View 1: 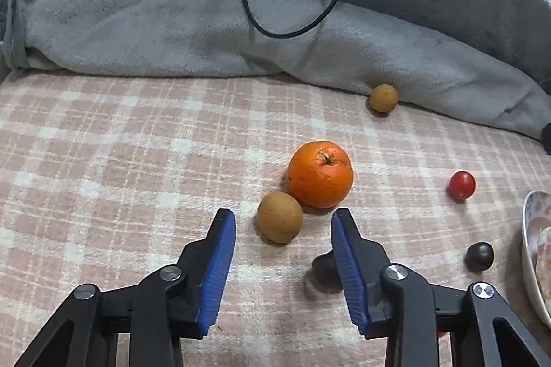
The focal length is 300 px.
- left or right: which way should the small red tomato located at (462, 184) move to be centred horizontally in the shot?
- Left
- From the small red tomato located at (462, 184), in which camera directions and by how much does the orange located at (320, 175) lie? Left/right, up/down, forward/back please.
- Left by 128 millimetres, up by 17 millimetres, back by 49 millimetres
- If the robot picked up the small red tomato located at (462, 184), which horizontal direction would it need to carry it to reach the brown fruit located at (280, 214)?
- Left
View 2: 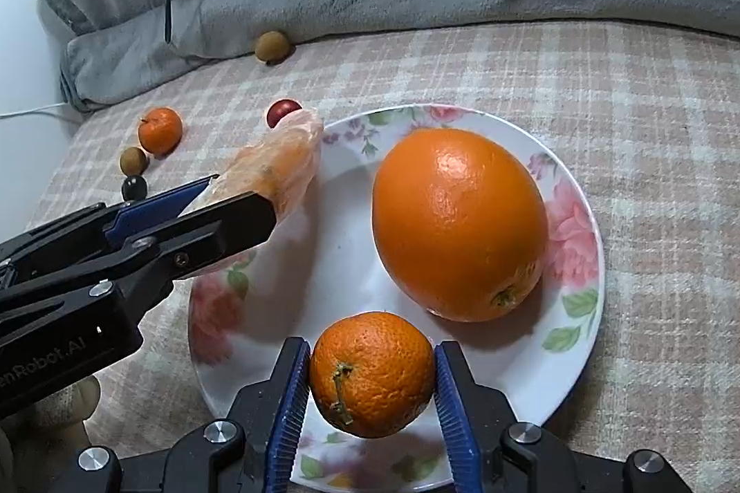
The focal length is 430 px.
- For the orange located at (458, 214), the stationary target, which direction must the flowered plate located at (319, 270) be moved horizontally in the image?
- Right
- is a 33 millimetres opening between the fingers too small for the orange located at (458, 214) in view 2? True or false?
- True
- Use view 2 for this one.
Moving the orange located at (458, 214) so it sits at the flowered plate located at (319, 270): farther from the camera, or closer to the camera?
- Farther
